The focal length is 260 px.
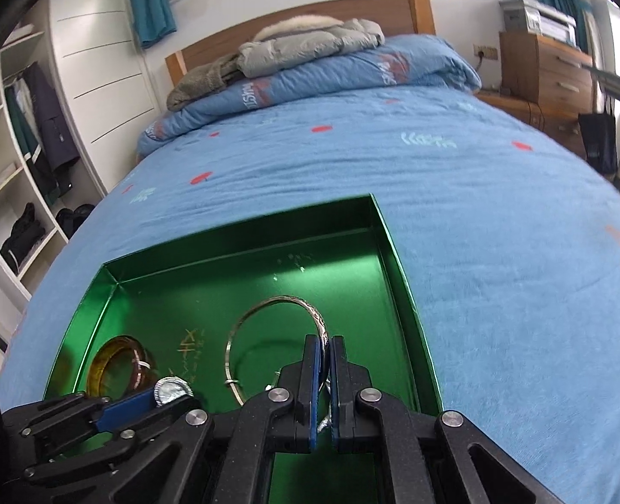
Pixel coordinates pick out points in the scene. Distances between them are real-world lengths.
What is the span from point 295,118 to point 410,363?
25.81 inches

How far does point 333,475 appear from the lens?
0.089m

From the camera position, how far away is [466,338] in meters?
0.126

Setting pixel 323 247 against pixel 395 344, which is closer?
pixel 395 344

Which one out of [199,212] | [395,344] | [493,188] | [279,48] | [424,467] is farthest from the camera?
[279,48]

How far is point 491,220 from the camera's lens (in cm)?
19.6

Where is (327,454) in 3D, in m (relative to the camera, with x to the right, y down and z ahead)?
(0.007, 0.095, 0.098)

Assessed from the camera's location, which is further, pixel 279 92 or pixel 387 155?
pixel 279 92

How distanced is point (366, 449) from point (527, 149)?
0.481 metres

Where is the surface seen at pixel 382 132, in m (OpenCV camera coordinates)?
(0.124, -0.212, 0.419)

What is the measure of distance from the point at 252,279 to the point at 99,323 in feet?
0.620

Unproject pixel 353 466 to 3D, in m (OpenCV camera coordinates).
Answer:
(0.019, 0.098, 0.091)

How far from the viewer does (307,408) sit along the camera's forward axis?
0.070 m

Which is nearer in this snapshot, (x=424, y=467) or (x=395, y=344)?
(x=424, y=467)

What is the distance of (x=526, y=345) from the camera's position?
0.359ft

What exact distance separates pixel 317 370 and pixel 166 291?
0.184m

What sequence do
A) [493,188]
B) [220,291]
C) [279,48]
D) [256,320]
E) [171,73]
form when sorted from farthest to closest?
[171,73]
[279,48]
[493,188]
[220,291]
[256,320]

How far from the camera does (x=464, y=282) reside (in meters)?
0.156

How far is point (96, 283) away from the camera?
0.220m

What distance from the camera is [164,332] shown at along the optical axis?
0.595 feet

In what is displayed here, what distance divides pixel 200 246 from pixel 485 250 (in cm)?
24.0

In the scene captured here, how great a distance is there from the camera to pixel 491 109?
532 mm

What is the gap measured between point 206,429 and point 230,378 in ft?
0.277
